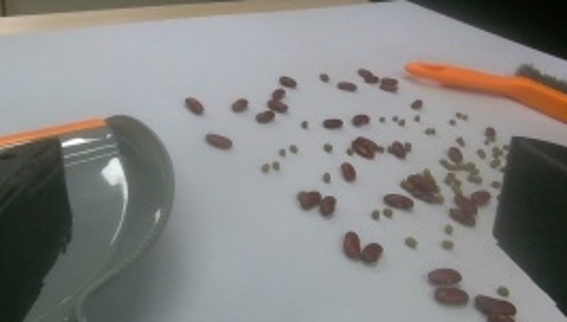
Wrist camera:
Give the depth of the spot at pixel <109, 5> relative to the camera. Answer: 150 cm.
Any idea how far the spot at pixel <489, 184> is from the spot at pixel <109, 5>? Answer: 150 cm.
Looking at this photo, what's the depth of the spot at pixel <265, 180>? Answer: 27 cm.
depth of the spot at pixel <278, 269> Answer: 22 cm.
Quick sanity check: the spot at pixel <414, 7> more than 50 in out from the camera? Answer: No.
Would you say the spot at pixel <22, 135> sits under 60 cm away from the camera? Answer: Yes.
